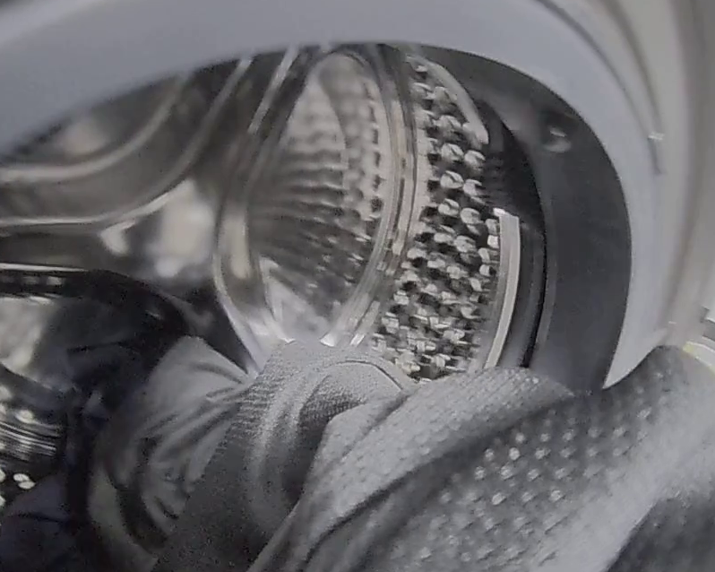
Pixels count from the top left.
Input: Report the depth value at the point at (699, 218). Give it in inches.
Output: Around 7.6 inches.
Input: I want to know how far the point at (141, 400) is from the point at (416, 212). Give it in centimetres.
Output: Around 31.7 centimetres.
